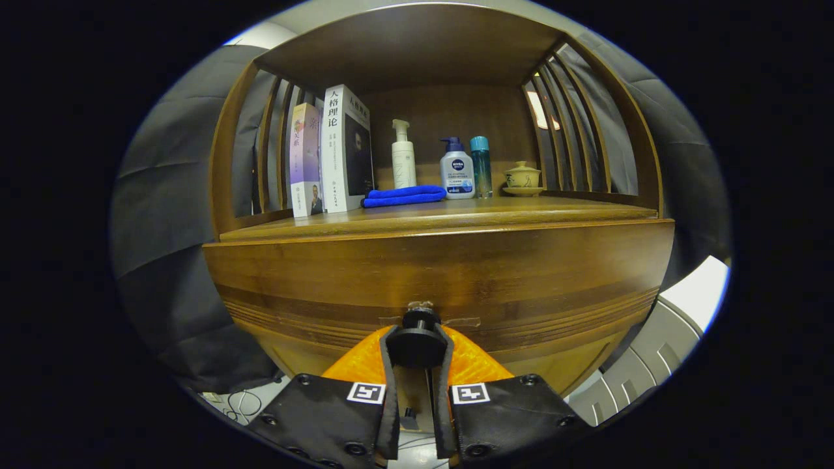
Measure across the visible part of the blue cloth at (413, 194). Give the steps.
Actual span ~ 13.4 cm
Edges: (362, 200), (445, 191)
Span in the image = sqrt((445 - 362)**2 + (200 - 191)**2) = 83 px
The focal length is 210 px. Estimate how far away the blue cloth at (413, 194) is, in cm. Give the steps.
Depth = focal length * actual span / span in the image = 210 * 13.4 / 83 = 33.9 cm
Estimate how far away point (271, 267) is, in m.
0.167
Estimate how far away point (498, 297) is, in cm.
14.4
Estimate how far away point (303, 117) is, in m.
0.260
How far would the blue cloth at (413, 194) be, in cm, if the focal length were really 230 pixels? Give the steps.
Depth = focal length * actual span / span in the image = 230 * 13.4 / 83 = 37.1 cm
